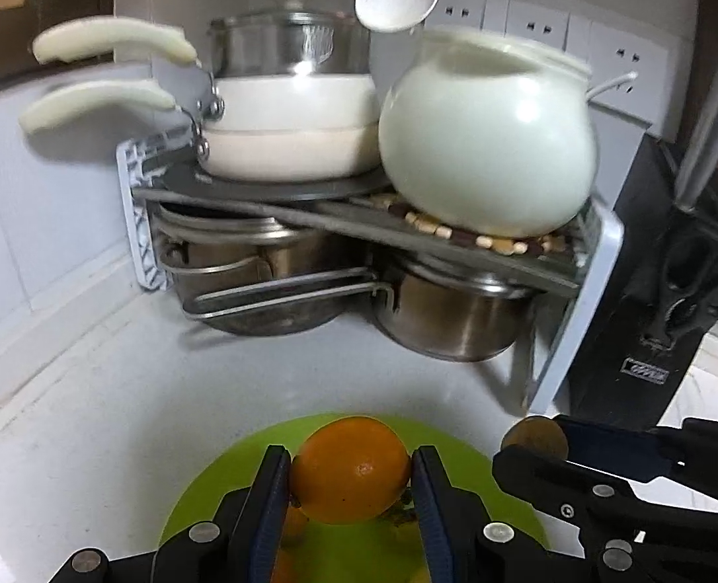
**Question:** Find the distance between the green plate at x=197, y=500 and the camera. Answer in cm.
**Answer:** 19.6 centimetres

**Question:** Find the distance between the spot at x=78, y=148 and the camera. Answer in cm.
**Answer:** 29.1 centimetres

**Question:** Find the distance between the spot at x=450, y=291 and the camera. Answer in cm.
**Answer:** 31.1 centimetres

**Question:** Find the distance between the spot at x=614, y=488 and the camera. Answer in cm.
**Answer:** 9.3 centimetres

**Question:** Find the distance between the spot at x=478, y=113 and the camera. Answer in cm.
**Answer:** 20.7 centimetres

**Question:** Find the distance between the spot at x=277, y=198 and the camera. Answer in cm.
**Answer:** 28.6 centimetres

